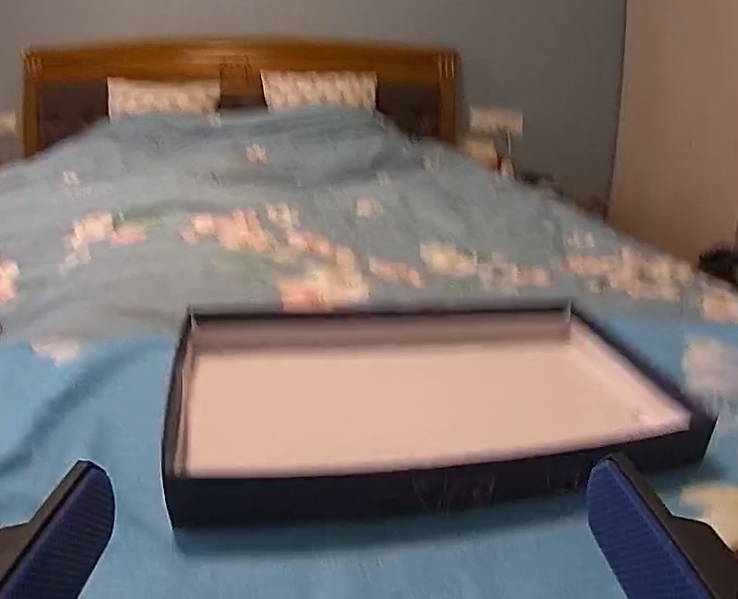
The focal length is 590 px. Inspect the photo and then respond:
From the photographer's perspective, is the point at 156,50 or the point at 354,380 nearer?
the point at 354,380

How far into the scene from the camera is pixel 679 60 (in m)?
2.077

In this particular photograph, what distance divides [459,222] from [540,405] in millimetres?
872

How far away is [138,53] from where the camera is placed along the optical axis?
6.780 feet

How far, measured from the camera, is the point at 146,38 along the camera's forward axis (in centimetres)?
211.7

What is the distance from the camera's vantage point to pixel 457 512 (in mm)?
268

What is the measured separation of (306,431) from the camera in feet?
1.062

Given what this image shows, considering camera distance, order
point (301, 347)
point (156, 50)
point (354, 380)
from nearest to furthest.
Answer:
point (354, 380), point (301, 347), point (156, 50)

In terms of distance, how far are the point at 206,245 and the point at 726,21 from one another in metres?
2.115

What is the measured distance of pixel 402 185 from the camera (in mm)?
1478

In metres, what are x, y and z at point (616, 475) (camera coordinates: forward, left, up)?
(0.097, -0.045, -0.032)

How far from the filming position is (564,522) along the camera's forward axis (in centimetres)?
26.0

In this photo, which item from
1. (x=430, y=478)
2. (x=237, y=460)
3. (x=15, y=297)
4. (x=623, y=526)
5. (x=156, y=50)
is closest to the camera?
(x=623, y=526)

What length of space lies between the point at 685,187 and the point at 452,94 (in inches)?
40.90

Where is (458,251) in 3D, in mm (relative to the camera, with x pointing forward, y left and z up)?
(1045, -159, 85)

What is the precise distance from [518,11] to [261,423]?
251.3 centimetres

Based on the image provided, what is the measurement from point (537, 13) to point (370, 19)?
2.493ft

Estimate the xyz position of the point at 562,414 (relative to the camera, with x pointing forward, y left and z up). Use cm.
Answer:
(35.5, -12.3, -7.2)

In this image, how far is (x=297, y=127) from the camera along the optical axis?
1962 mm

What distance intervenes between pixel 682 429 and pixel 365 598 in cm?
19.6

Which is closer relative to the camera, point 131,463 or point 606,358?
point 131,463

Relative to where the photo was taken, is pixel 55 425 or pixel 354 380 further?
pixel 354 380

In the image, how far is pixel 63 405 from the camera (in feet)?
1.029
